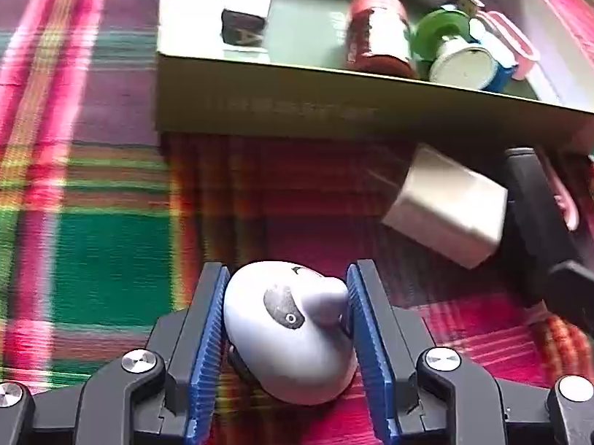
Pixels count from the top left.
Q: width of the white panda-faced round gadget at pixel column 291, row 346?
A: Around 2.8 centimetres, I'd say.
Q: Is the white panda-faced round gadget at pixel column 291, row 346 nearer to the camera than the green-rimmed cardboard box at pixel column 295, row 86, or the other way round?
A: It's the white panda-faced round gadget.
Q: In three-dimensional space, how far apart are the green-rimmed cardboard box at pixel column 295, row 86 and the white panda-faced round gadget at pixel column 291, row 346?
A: That's roughly 8.2 centimetres.
